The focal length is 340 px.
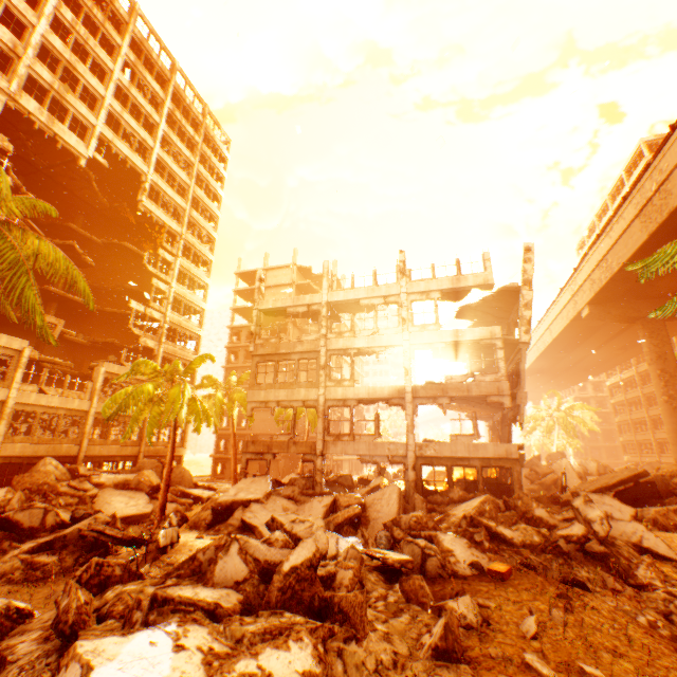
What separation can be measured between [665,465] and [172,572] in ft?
70.1

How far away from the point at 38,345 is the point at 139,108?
22501 mm

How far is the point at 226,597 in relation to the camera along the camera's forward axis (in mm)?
5836

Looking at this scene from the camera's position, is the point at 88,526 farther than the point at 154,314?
No

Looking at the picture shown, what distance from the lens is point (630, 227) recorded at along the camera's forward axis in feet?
68.7

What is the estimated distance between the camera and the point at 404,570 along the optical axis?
852cm

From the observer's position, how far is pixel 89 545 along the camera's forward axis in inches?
509

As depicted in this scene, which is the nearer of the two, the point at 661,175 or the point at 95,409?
the point at 661,175

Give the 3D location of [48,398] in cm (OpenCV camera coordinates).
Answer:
(-1851, 381, 2158)

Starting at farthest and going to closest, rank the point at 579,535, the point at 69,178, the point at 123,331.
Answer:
the point at 123,331 → the point at 69,178 → the point at 579,535

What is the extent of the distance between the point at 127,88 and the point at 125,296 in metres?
18.6

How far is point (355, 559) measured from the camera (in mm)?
8758

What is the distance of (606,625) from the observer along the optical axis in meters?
6.57

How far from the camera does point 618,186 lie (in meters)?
51.2

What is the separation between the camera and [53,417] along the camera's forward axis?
2873cm

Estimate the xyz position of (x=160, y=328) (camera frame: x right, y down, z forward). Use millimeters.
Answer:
(-16233, -915, 30828)

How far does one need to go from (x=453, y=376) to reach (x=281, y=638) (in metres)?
15.1

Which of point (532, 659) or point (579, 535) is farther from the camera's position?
point (579, 535)

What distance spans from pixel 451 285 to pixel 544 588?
14929 mm

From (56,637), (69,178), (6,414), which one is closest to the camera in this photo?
(56,637)

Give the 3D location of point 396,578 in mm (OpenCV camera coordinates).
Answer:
(1303, 5416, 7652)

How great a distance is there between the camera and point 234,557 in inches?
265

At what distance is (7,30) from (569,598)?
38.3 meters
